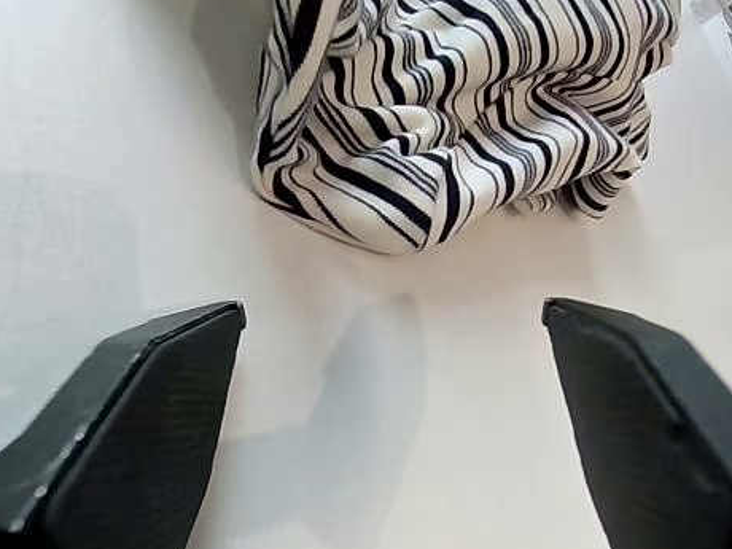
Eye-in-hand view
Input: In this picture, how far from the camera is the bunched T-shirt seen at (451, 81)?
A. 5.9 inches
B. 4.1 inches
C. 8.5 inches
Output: A
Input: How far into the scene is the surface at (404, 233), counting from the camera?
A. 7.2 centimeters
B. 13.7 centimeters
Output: B
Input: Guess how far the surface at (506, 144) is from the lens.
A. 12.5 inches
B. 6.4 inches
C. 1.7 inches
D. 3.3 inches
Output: B
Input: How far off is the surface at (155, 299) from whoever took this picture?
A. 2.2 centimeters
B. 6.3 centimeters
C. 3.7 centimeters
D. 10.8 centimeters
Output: D
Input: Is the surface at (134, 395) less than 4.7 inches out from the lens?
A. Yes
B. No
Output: A
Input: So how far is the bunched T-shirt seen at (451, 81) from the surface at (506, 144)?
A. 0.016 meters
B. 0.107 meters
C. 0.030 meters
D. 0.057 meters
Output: C
